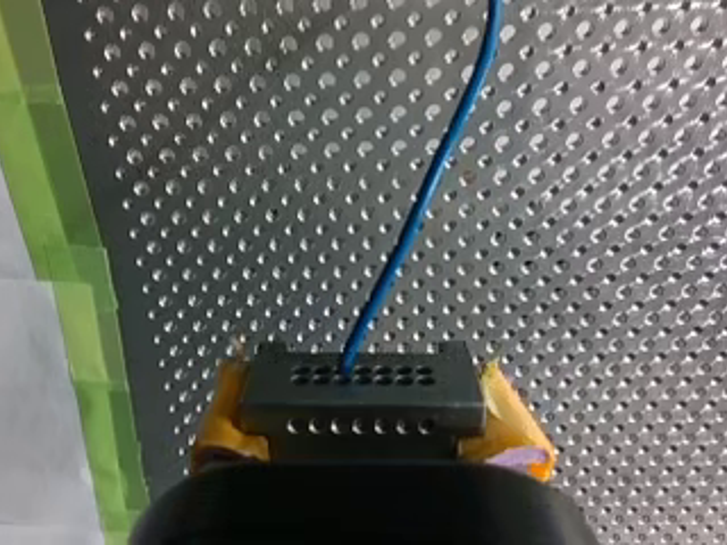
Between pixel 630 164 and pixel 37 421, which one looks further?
pixel 37 421

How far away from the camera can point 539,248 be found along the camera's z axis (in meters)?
0.431

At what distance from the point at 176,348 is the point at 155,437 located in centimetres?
8.3

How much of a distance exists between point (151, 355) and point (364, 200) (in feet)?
0.625

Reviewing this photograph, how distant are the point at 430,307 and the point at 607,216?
123 millimetres

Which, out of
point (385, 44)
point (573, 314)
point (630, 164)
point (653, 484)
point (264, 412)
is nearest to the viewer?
point (264, 412)

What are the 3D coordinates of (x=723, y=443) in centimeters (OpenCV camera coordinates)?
(25.8, 12.3, 49.3)

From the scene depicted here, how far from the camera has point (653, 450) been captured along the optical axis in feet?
1.632

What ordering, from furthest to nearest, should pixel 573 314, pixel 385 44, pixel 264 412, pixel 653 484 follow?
1. pixel 653 484
2. pixel 573 314
3. pixel 385 44
4. pixel 264 412

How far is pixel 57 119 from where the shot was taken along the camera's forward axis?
406 mm

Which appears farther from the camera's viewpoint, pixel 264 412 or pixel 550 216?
pixel 550 216

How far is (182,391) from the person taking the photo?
1.615 ft

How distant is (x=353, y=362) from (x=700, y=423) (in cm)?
44.1

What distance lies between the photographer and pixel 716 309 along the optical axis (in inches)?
17.51

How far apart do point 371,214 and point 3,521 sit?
42.1 cm

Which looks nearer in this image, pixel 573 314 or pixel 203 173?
pixel 203 173

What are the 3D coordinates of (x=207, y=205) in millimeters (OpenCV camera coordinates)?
(-97, -42, 426)

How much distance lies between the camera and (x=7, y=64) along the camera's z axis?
0.393m

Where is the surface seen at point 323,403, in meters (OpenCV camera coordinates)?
(-0.007, 0.022, 0.116)

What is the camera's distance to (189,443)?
514 millimetres

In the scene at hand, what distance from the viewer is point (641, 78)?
383mm

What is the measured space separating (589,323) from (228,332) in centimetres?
24.3

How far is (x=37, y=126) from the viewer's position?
408 millimetres
